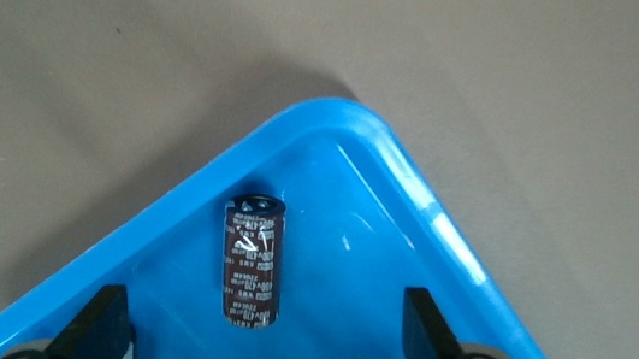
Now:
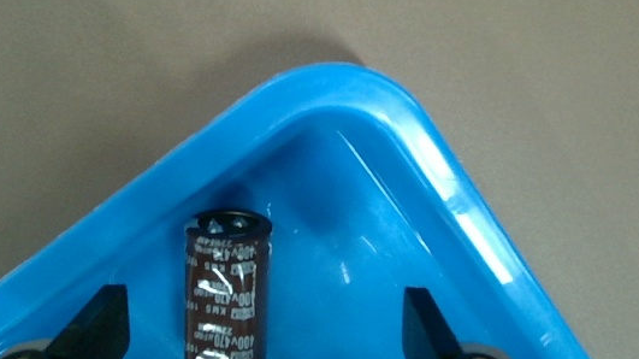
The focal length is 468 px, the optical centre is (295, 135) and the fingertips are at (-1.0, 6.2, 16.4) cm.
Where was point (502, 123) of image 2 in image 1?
[453, 135]
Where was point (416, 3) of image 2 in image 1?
[391, 49]
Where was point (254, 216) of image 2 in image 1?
[273, 200]
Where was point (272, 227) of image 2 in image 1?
[285, 207]
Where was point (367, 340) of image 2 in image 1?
[358, 293]
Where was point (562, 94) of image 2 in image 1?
[498, 114]
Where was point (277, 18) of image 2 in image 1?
[292, 59]
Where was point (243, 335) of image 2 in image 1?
[265, 281]
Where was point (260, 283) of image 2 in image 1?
[277, 247]
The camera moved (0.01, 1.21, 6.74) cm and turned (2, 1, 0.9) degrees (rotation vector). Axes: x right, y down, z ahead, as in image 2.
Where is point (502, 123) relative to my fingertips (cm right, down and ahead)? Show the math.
Same point in image 1: (453, 135)
Lens distortion: small
With the camera's turn undone = (453, 135) rotated by (-2, -1, -0.9) degrees = (444, 149)
Parallax in x = 444 - 502 = -58 px
Pixels from centre = 444 - 295 = 149 px
Depth = (focal length × move right - pixels from centre × move ahead) / parallax = (468 × 0.01 - 149 × 6.74) / (-58) = (4.68 - 1004.26) / (-58) = -999.58 / (-58) = 17.2 cm
Right of the camera = (x - centre x) × depth / focal length = (502 - 295) × 17.2 / 468 = 7.6 cm
Down from the camera = (y - centre y) × depth / focal length = (123 - 135) × 17.2 / 468 = -0.4 cm
From the fingertips = (right, down, depth) - fingertips = (7.6, -0.4, 17.2) - (-1.0, 6.2, 16.4) = (8.6, -6.6, 0.8) cm
Would closing now pinch that exact spot? no
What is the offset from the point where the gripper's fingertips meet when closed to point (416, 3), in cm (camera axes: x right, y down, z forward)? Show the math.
Same point in image 1: (391, 49)
Lens distortion: small
With the camera's turn undone = (391, 49) rotated by (-2, -1, -0.9) degrees = (381, 65)
Parallax in y = 65 - 3 = 62 px
Pixels from centre = 65 - 135 = -70 px
Depth = (focal length × move down - pixels from centre × move ahead) / parallax = (468 × 1.21 - (-70) × 6.74) / 62 = (566.28 - (-471.8)) / 62 = 1038.08 / 62 = 16.7 cm
Right of the camera = (x - centre x) × depth / focal length = (416 - 295) × 16.7 / 468 = 4.3 cm
Down from the camera = (y - centre y) × depth / focal length = (3 - 135) × 16.7 / 468 = -4.7 cm
From the fingertips = (right, down, depth) - fingertips = (4.3, -4.7, 16.7) - (-1.0, 6.2, 16.4) = (5.3, -10.9, 0.3) cm
Would closing now pinch that exact spot? no
